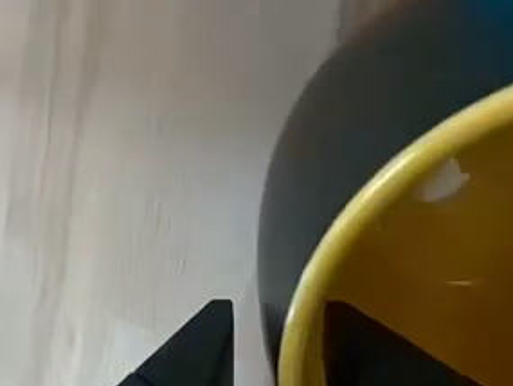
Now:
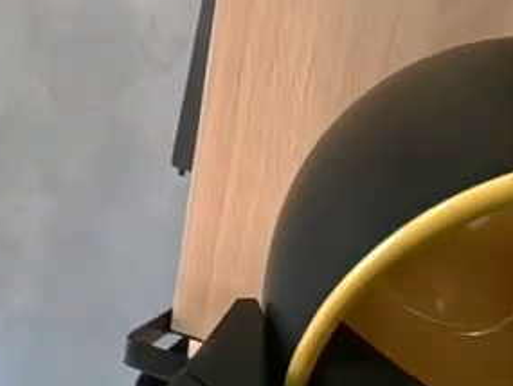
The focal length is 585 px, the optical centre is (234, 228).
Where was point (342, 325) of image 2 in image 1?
on the gripper
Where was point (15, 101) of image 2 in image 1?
out of view
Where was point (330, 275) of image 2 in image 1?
on the gripper
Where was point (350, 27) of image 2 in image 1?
out of view
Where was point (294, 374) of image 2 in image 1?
on the gripper
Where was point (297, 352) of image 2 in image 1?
on the gripper
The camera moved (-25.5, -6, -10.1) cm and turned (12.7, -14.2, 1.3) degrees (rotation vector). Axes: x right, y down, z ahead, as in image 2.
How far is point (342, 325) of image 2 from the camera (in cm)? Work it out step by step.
Match in image 1: it moves with the camera, so can't triangulate
Estimated depth ≈ 9.2 cm
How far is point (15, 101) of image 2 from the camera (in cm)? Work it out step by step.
Match in image 1: out of view, so can't triangulate
Estimated depth ≈ 148.9 cm
